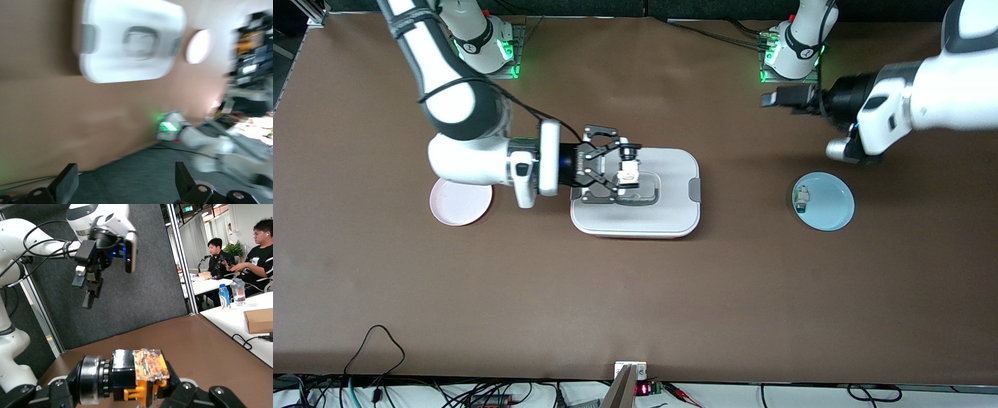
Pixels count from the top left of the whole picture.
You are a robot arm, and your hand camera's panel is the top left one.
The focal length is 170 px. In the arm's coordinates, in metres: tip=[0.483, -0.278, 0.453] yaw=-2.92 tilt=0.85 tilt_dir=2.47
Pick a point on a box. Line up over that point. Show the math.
Box: pixel (128, 63)
Where the gripper would land: (35, 39)
Offset right in the image ≈ 0.204 m
Offset up in the image ≈ -0.079 m
Image right, in the arm's axes = (cos(yaw), sin(yaw)) = (cos(-2.92), sin(-2.92)) = (-0.976, -0.220)
Image up, in the arm's axes = (-sin(yaw), cos(yaw)) = (0.220, -0.976)
Move = offset right × image right + offset up × image up = 0.204 × (-0.976, -0.220) + (-0.079) × (0.220, -0.976) = (-0.216, 0.032) m
New position = tip + move = (0.483, -0.278) + (-0.216, 0.032) = (0.267, -0.246) m
Length of the move = √((-0.216)² + 0.032²) = 0.218 m
Lined up before moving (within 0.02 m)? 0.218 ≥ 0.02, so no
